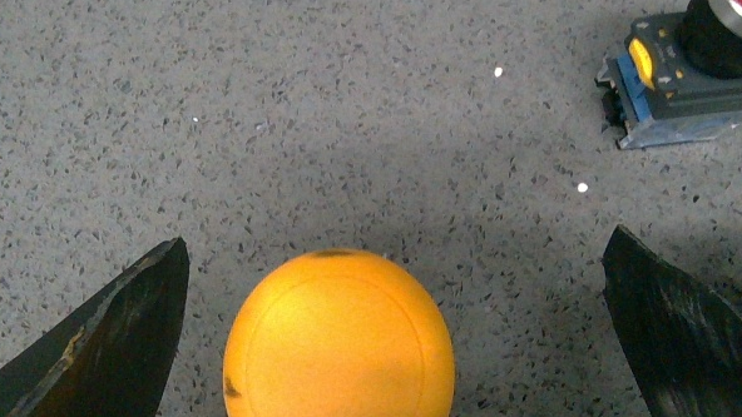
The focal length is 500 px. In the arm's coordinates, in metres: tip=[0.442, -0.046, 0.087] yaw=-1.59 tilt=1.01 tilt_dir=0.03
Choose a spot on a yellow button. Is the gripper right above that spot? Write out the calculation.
Yellow button: at (340, 344)
Going straight down, the gripper lands at: (385, 250)
Gap right in the picture ≈ -0.008 m
Gap up in the picture ≈ -0.019 m
Picture right, in the arm's axes = (cos(yaw), sin(yaw)) = (cos(-1.59), sin(-1.59)) = (-0.019, -1.000)
Picture up, in the arm's axes = (-sin(yaw), cos(yaw)) = (1.000, -0.019)
Move = gap right * picture right + gap up * picture up = -0.008 * (-0.019, -1.000) + (-0.019) * (1.000, -0.019) = (-0.019, 0.008) m
Goal = tip + move = (0.442, -0.046) + (-0.019, 0.008) = (0.423, -0.038) m
Distance to move = sqrt((-0.019)^2 + 0.008^2) = 0.021 m
Lined up (within 0.02 m)? 0.021 >= 0.02, so no
